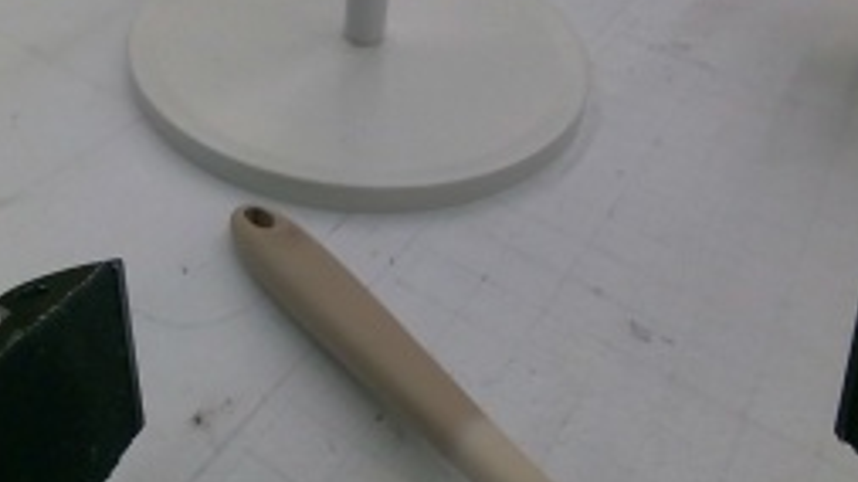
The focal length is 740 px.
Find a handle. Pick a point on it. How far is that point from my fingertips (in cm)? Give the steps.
Where the fingertips would meet: pixel (476, 300), depth ≈ 11.4 cm
Handle: pixel (289, 266), depth ≈ 23.5 cm
Forward = object depth − fingertip depth = 23.5 − 11.4 = 12.1 cm
Right of the fingertips ≈ -4.9 cm
Down from the fingertips ≈ -0.3 cm
Distance = √(forward² + right² + down²) = √(12.1² + (-4.9)² + (-0.3)²) = 13.1 cm
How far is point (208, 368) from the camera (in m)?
0.226
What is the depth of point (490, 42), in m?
0.349
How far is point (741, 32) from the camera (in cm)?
40.8
